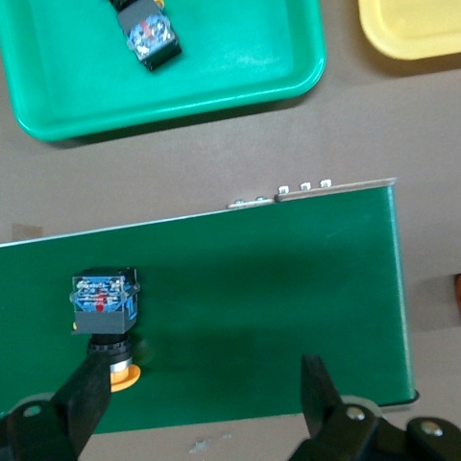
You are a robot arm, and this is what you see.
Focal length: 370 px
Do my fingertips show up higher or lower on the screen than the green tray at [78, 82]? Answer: lower
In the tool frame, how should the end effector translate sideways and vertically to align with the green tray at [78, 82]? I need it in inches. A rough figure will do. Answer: 5 inches to the left, 7 inches up
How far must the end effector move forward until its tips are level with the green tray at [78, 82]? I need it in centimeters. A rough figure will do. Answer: 18 centimeters
